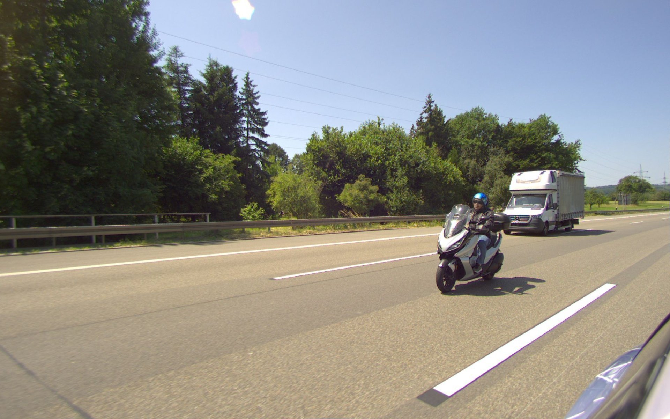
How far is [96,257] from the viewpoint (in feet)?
32.8

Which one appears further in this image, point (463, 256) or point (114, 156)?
point (114, 156)

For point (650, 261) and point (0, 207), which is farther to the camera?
point (0, 207)

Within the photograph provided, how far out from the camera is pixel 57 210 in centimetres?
1273

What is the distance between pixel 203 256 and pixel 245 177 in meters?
22.6

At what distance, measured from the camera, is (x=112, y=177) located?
15.0 meters

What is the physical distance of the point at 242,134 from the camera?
3484cm

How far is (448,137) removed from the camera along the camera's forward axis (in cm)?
6520

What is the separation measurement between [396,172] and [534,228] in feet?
47.1

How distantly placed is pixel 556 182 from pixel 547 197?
0.88m

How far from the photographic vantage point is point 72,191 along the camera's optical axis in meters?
13.4

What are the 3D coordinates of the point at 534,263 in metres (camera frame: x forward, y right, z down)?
(8.72, 5.13, 1.40)

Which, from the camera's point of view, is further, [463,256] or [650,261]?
[650,261]

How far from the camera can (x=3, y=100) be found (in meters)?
12.4

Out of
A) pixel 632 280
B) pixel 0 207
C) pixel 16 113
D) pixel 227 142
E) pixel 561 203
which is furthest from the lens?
pixel 227 142

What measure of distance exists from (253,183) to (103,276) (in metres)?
25.0

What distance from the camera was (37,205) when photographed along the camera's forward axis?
13.0m

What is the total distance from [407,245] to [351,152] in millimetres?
16373

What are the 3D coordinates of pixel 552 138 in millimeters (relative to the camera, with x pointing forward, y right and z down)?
(53997, 34564, -10056)

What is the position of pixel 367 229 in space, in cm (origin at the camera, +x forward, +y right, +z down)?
(1968, 208, 130)

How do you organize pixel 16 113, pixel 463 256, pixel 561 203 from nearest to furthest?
pixel 463 256
pixel 16 113
pixel 561 203

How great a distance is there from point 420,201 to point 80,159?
73.9 feet

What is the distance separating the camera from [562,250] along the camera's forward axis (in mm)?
11264
